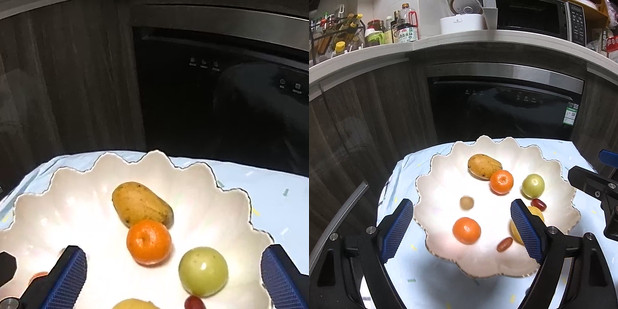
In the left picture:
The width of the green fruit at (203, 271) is 4.6 cm.
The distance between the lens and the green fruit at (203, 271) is 23.6 cm.
